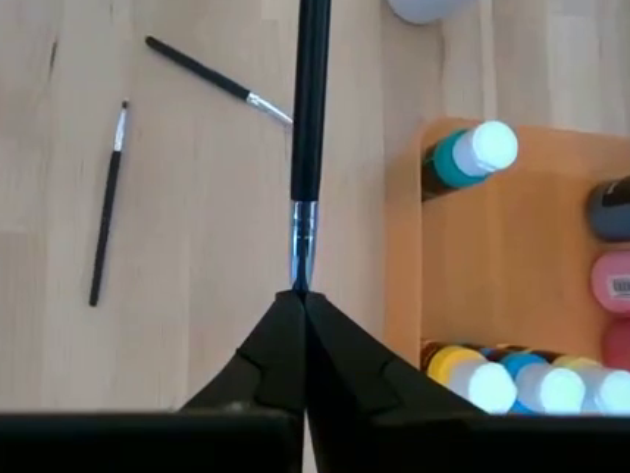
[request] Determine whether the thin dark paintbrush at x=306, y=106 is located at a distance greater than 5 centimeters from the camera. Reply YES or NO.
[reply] YES
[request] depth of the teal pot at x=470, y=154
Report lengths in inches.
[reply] about 10.6 inches
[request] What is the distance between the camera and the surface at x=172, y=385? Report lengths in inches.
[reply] about 12.1 inches
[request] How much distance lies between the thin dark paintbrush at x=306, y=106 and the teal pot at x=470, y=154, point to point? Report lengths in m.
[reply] about 0.193 meters
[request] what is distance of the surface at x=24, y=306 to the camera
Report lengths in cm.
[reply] about 28.8 centimeters
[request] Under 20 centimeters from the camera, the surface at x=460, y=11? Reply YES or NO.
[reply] NO
